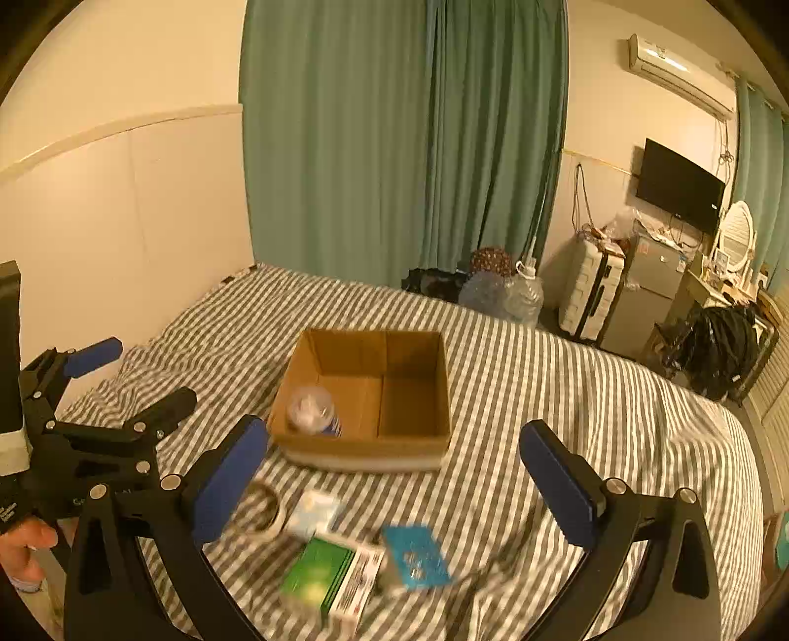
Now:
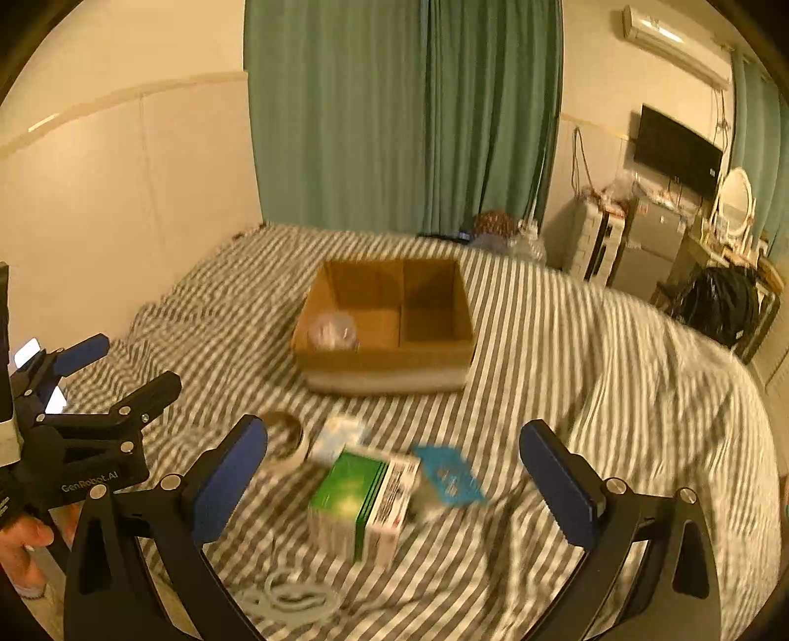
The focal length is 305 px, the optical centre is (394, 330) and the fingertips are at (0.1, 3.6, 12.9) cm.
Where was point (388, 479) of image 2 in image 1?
[353, 568]
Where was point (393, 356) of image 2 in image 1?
[366, 446]
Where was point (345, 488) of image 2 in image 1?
[313, 574]
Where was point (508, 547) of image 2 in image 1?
[467, 625]
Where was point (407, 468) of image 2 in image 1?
[371, 557]
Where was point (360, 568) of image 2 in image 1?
[327, 635]
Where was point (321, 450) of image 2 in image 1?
[296, 524]
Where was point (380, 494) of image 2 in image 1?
[345, 582]
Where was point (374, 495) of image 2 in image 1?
[339, 582]
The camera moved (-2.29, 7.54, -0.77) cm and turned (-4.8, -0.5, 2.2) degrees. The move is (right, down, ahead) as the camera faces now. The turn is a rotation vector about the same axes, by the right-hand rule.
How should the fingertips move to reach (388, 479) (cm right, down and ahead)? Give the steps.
Match in image 1: (353, 568)
Lens distortion: too large to triangulate
Estimated depth ≈ 24.8 cm
Right of the camera ≈ -0.5 cm
Down from the camera ≈ 13.2 cm
Offset = (right, down, depth) - fingertips = (-0.5, 13.2, 24.8) - (0.1, 3.6, 12.9) = (-0.6, 9.6, 11.9) cm
Between the fingers? no
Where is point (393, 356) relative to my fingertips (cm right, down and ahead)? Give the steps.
Match in image 1: (366, 446)
Lens distortion: too large to triangulate
Estimated depth ≈ 34.4 cm
Right of the camera = (x - centre x) · depth / focal length = (393 - 394) · 34.4 / 305 = -0.1 cm
Down from the camera = (y - centre y) · depth / focal length = (356 - 330) · 34.4 / 305 = 2.9 cm
Offset = (right, down, depth) - fingertips = (-0.1, 2.9, 34.4) - (0.1, 3.6, 12.9) = (-0.2, -0.7, 21.5) cm
Between the fingers? no
